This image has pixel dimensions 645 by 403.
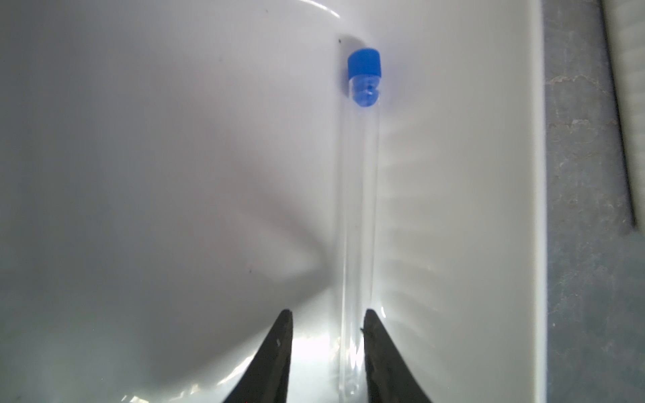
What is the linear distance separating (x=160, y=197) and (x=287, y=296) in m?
0.06

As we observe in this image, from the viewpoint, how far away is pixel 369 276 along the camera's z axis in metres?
0.12

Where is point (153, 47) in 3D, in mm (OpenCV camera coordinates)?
(-59, -48, 77)

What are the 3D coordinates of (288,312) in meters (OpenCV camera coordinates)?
(-0.015, 0.044, 0.090)

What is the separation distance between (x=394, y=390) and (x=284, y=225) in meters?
0.07

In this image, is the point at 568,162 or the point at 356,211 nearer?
the point at 356,211

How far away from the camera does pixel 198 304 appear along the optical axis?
88 millimetres

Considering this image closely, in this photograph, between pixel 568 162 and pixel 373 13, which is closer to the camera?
pixel 373 13

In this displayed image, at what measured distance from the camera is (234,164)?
3.57 inches

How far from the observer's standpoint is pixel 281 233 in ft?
0.33

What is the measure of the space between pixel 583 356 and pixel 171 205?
1.264 ft

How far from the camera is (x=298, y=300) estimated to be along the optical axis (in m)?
0.11

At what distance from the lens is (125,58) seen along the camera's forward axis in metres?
0.07

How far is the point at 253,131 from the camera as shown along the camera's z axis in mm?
93

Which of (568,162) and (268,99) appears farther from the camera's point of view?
(568,162)

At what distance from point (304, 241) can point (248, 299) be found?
0.108 feet

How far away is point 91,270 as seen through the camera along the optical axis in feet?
0.24

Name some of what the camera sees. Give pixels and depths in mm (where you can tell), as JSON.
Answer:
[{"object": "white tray", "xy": [454, 174]}, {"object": "test tube", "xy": [359, 209], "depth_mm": 115}]
